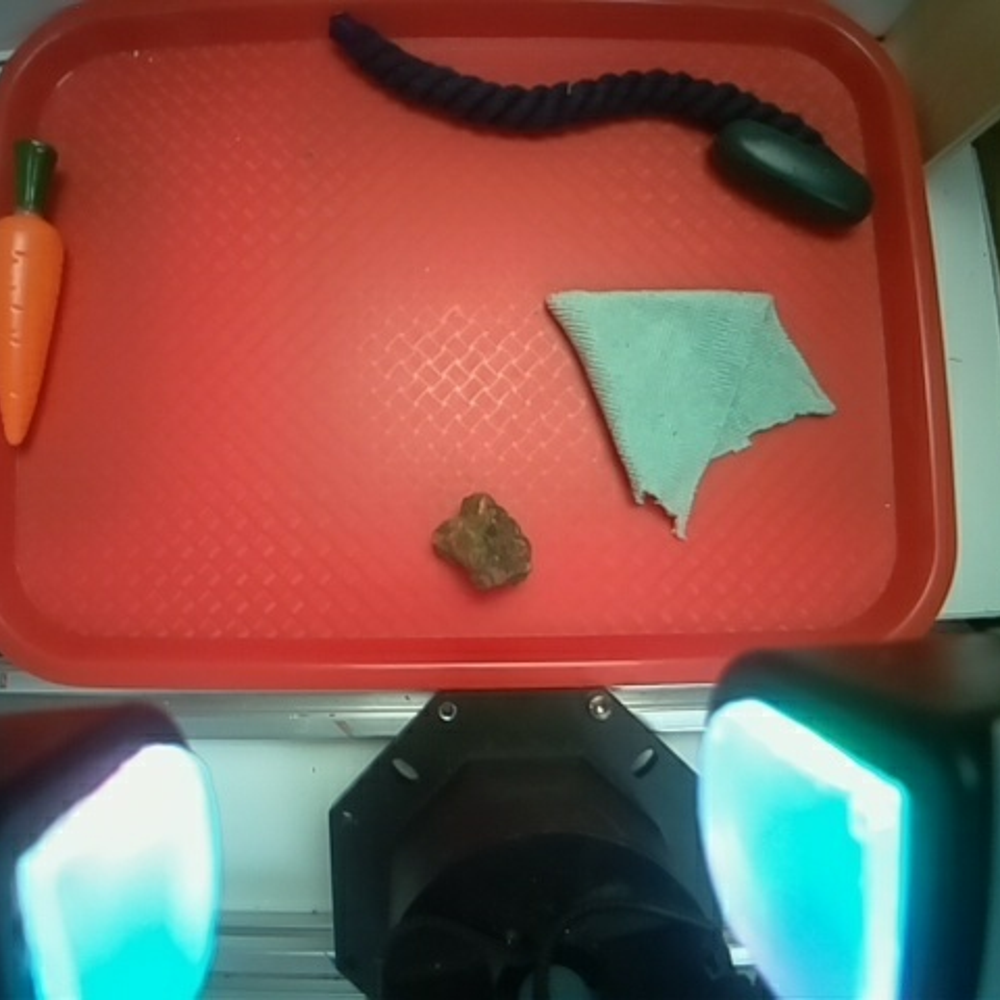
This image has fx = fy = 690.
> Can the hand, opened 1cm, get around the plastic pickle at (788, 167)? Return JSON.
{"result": false}
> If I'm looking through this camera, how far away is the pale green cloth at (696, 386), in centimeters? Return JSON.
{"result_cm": 28}
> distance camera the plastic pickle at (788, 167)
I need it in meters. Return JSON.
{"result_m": 0.28}
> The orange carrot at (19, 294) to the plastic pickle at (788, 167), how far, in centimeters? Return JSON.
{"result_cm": 32}
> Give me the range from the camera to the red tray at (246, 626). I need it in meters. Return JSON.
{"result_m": 0.28}
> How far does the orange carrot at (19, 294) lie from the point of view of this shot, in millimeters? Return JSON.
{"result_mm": 269}
